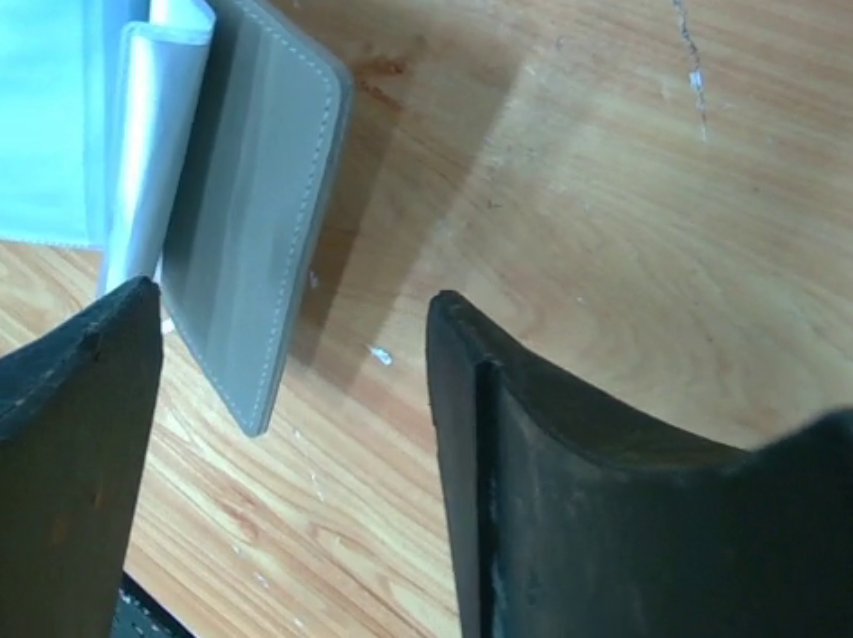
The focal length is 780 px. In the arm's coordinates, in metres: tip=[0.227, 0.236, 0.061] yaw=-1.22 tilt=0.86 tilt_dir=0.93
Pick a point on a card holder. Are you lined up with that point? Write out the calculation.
Card holder: at (237, 235)
Going straight down, the gripper lands at: (406, 246)
Error right in the image ≈ -0.026 m
Error up in the image ≈ 0.006 m
Image right, in the arm's axes = (cos(yaw), sin(yaw)) = (cos(-1.22), sin(-1.22)) = (0.344, -0.939)
Image up, in the arm's axes = (-sin(yaw), cos(yaw)) = (0.939, 0.344)
Move = error right * image right + error up * image up = -0.026 * (0.344, -0.939) + 0.006 * (0.939, 0.344) = (-0.003, 0.026) m
New position = tip + move = (0.227, 0.236) + (-0.003, 0.026) = (0.224, 0.262) m
Length of the move = sqrt((-0.003)^2 + 0.026^2) = 0.026 m
Lined up (within 0.02 m)? 0.026 >= 0.02, so no
